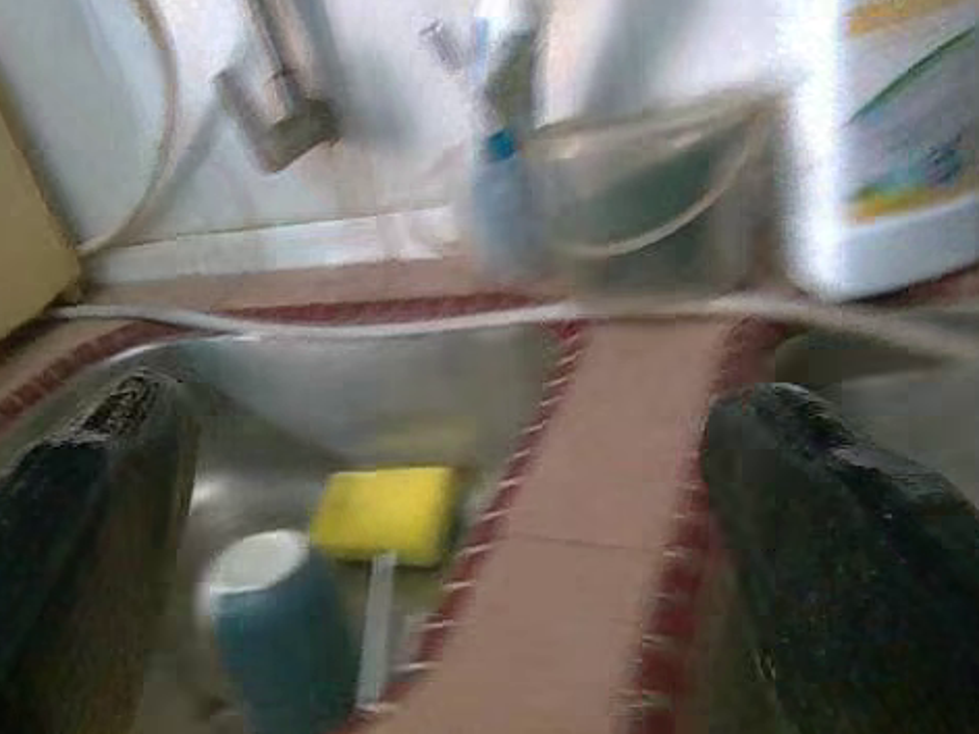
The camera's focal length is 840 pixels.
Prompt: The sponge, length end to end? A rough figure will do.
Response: The longest measurement of the sponge is around 10cm.

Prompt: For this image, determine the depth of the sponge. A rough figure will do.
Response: The distance from the camera to the sponge comes out to 57cm.

